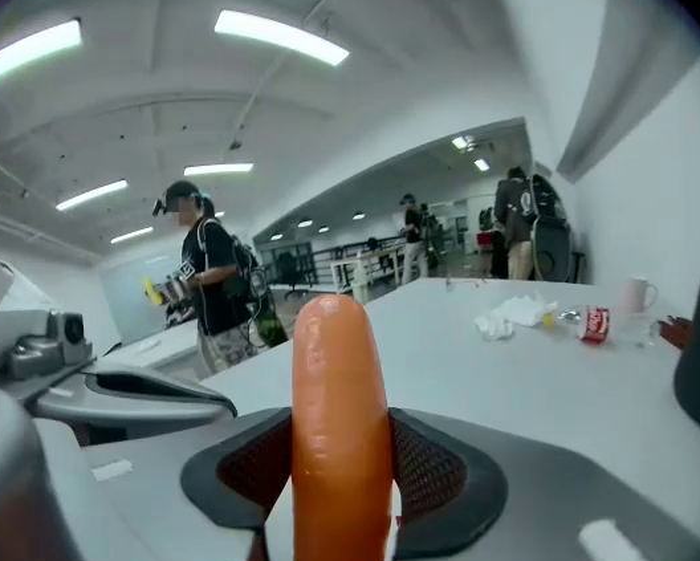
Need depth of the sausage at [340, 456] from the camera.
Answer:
0.069m.
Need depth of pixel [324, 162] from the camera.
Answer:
3.468m.
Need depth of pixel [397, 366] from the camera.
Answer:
0.316m.
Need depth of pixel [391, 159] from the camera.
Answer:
2.663m.
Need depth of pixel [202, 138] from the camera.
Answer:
2.677m.
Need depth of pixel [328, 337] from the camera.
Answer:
0.099m.
